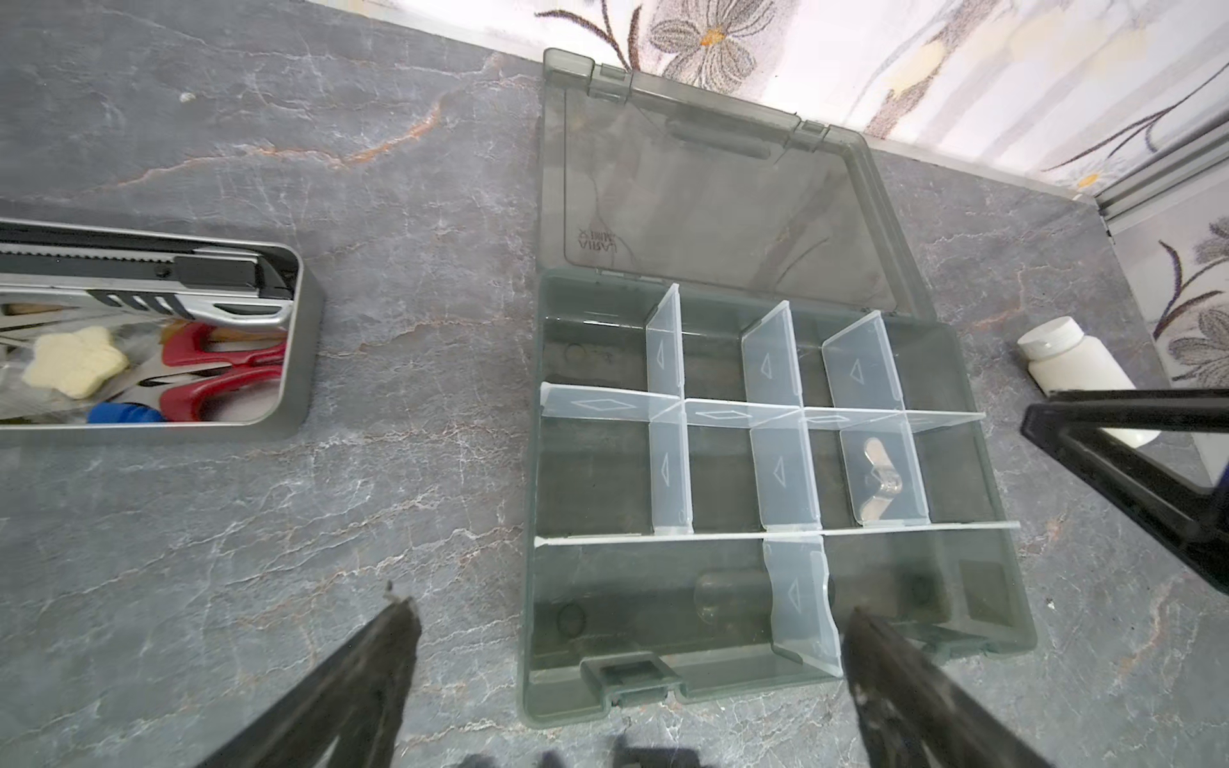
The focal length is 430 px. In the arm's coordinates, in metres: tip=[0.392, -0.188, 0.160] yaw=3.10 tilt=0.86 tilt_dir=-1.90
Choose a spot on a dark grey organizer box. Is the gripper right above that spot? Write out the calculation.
Dark grey organizer box: pixel (762, 478)
Going straight down, the gripper lands at: (538, 577)
Error right in the image ≈ 0.133 m
Error up in the image ≈ 0.052 m
Image right, in the arm's axes = (cos(yaw), sin(yaw)) = (cos(3.10), sin(3.10)) = (-0.999, 0.042)
Image up, in the arm's axes = (-sin(yaw), cos(yaw)) = (-0.042, -0.999)
Move = error right × image right + error up × image up = 0.133 × (-0.999, 0.042) + 0.052 × (-0.042, -0.999) = (-0.135, -0.046) m
New position = tip + move = (0.392, -0.188) + (-0.135, -0.046) = (0.257, -0.234) m
Distance to move = √((-0.135)² + (-0.046)²) = 0.143 m
Lined up (within 0.02 m)? 0.143 ≥ 0.02, so no
